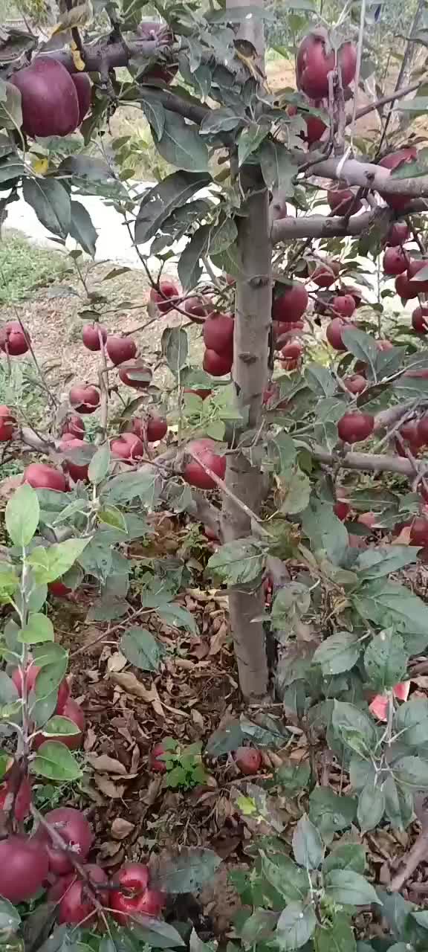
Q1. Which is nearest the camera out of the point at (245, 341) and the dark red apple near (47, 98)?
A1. dark red apple near (47, 98)

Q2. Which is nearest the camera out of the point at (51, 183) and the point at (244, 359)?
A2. point at (51, 183)

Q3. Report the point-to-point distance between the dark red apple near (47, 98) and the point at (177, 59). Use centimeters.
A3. 15.5

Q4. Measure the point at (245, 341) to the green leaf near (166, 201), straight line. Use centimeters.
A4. 29.1

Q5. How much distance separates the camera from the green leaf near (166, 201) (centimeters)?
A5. 108.1

